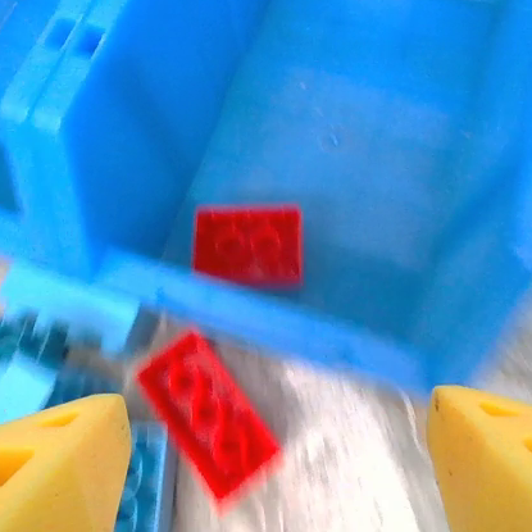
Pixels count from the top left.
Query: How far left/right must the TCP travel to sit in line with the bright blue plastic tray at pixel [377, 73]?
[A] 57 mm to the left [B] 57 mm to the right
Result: [B] 57 mm to the right
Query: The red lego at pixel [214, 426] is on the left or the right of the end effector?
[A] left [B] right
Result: [A] left
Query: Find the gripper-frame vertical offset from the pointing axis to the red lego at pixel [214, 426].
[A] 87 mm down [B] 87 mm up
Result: [A] 87 mm down
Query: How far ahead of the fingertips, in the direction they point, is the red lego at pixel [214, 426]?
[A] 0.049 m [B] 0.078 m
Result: [B] 0.078 m
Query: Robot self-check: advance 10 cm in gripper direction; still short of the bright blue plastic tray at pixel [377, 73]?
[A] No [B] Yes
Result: [B] Yes
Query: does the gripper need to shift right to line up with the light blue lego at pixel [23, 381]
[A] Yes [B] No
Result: [B] No
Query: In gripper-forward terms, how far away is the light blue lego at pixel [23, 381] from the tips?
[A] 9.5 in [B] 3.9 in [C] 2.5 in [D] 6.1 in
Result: [C] 2.5 in
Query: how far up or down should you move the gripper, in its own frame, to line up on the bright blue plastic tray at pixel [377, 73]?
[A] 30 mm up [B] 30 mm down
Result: [A] 30 mm up
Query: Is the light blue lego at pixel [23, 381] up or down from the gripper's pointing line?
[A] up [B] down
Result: [B] down
